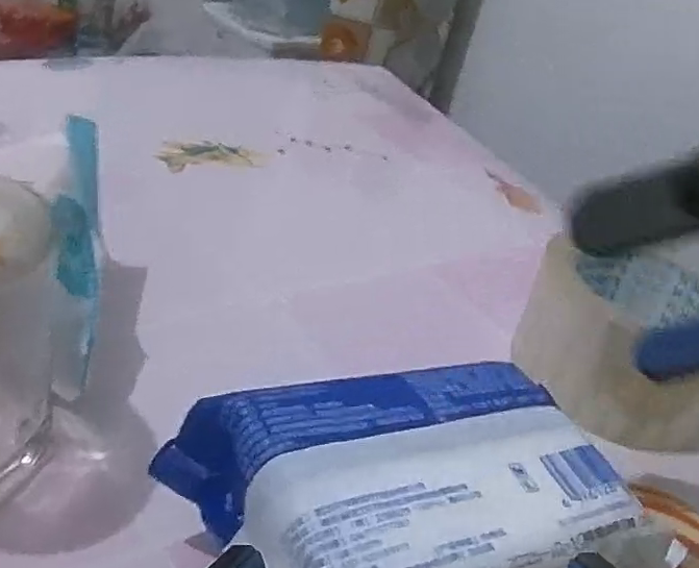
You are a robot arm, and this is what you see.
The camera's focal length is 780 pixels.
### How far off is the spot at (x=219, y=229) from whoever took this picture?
Relative to the camera, the spot at (x=219, y=229) sits at a depth of 0.384 m.

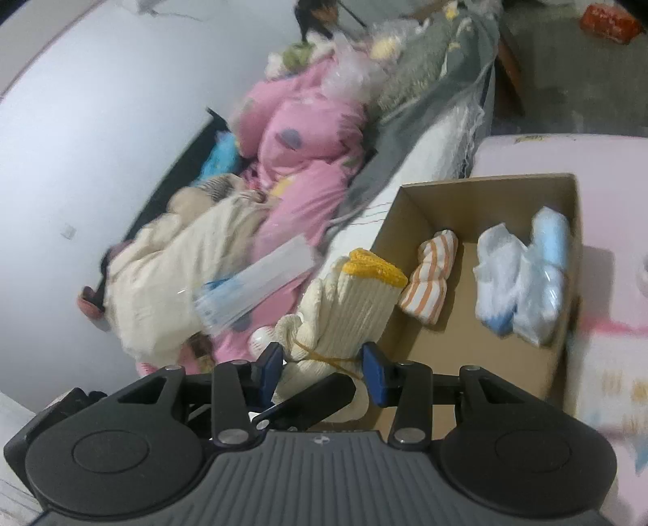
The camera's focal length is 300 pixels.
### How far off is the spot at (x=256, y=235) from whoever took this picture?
Relative to the camera, the spot at (x=256, y=235) sits at a depth of 0.488 m.

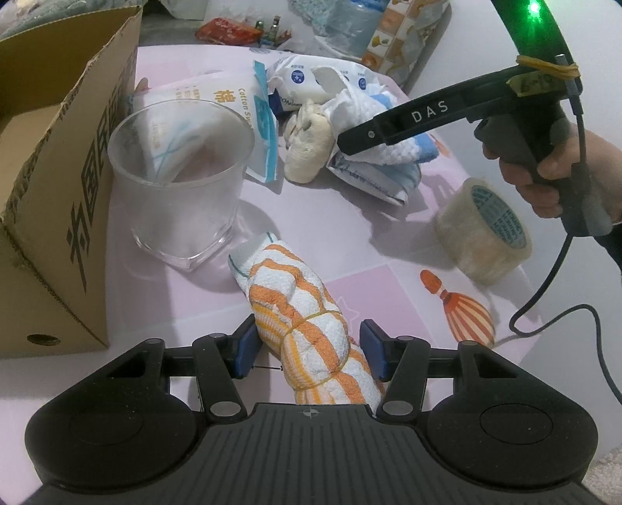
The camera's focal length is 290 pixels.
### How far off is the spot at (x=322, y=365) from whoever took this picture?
Relative to the camera, the spot at (x=322, y=365) sits at a depth of 0.117 m.

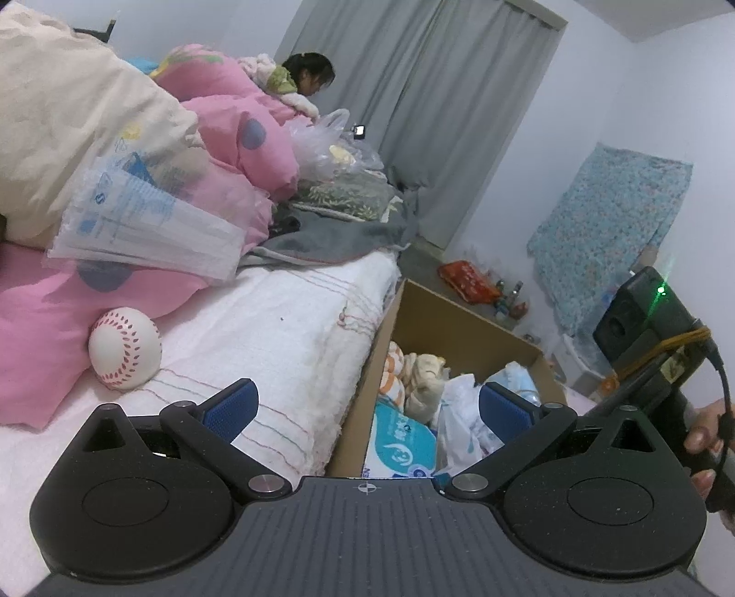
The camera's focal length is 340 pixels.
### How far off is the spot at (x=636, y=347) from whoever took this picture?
Relative to the camera, the spot at (x=636, y=347) sits at a depth of 0.157 m.

